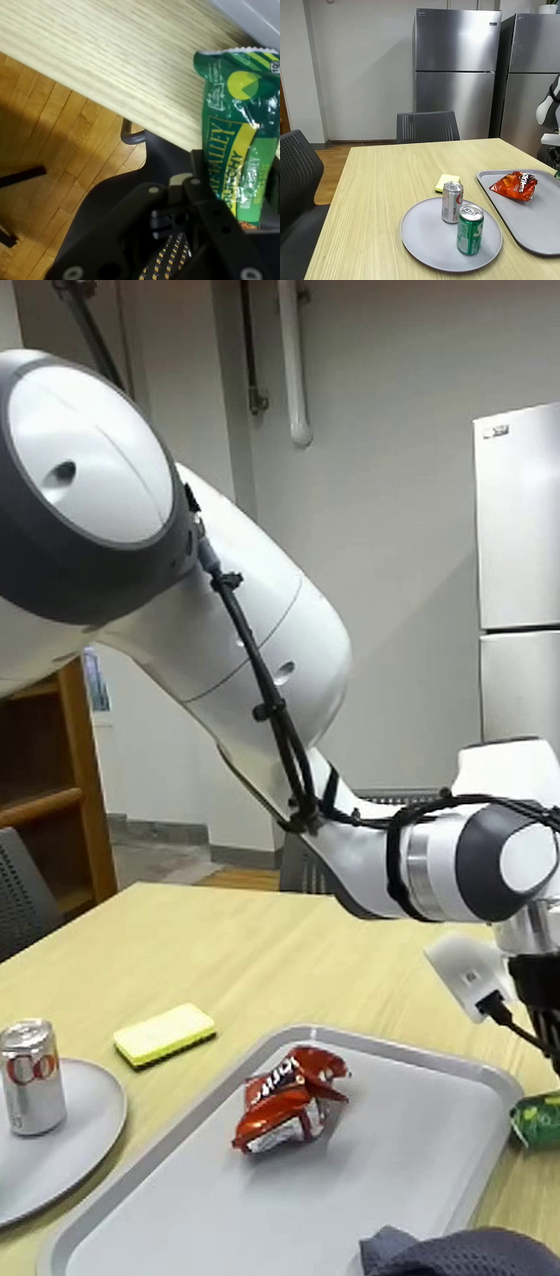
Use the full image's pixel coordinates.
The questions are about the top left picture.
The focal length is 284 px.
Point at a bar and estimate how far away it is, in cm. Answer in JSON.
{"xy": [240, 113], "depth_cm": 13.1}
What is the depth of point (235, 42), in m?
0.16
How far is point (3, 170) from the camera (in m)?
1.20
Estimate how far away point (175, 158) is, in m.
0.50
